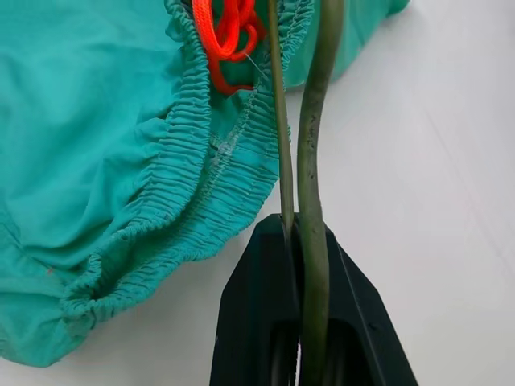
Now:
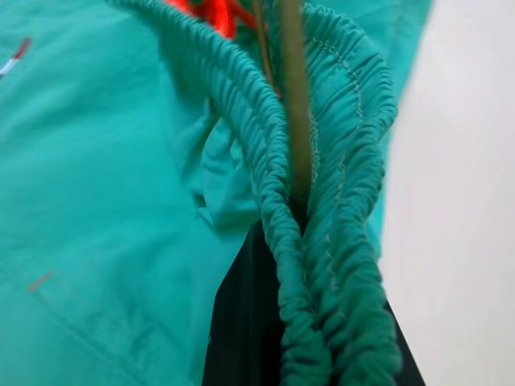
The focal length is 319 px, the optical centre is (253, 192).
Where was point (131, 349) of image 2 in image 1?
out of view
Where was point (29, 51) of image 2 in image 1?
out of view
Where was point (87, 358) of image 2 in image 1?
out of view
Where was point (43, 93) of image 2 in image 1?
out of view
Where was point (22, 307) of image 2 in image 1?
out of view
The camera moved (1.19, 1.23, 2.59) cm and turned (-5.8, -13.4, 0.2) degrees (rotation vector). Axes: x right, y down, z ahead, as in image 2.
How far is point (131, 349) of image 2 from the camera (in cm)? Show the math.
Same point in image 1: out of view, so can't triangulate
Estimated depth ≈ 12.0 cm
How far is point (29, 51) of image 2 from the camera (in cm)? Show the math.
Same point in image 1: out of view, so can't triangulate
Estimated depth ≈ 16.2 cm
